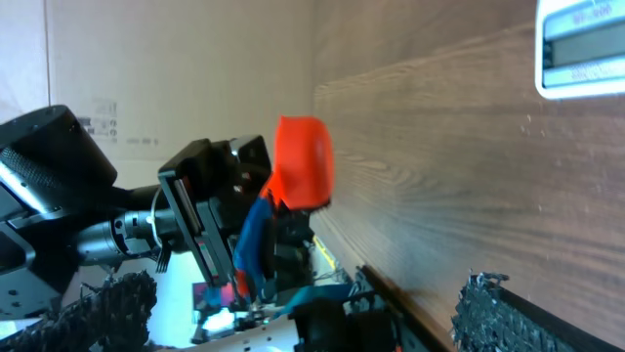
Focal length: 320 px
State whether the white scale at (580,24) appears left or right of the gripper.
right

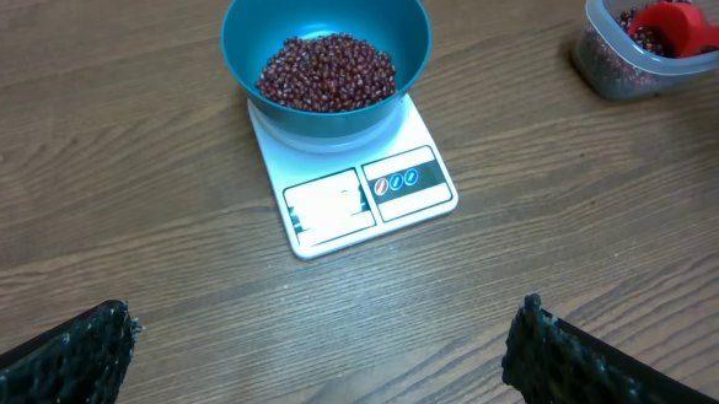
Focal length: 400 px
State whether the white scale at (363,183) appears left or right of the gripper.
right

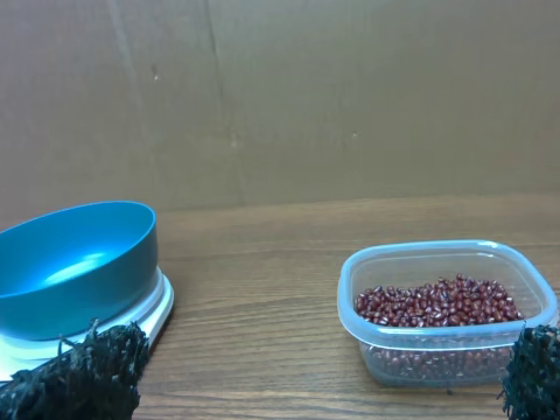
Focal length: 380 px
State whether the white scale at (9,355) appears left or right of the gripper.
left

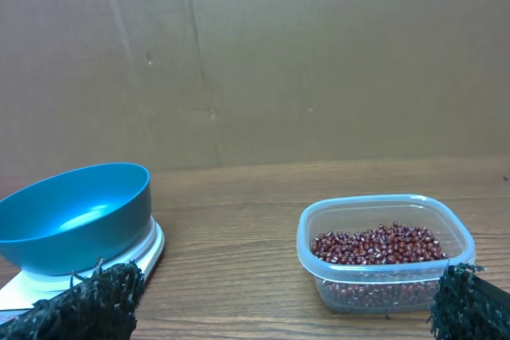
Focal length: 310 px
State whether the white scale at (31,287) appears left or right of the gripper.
left

